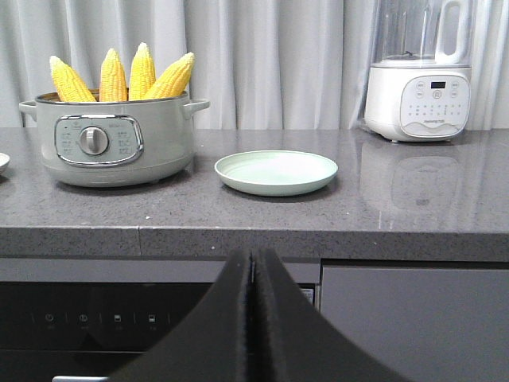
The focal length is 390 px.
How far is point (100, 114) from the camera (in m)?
0.554
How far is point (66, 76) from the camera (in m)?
0.663
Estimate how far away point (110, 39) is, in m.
1.034
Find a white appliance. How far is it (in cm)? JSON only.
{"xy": [417, 99], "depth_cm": 83.7}
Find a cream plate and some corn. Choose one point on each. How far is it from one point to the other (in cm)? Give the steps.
Cream plate: pixel (267, 173), depth ≈ 66.6 cm
Corn: pixel (71, 87), depth ≈ 65.6 cm
Offset across the image ≈ 35.4 cm
Depth offset = 66.6 - 65.6 = 1.0 cm
Distance = √(offset across the image² + depth offset²) = √(35.4² + 1.0²) = 35.4 cm
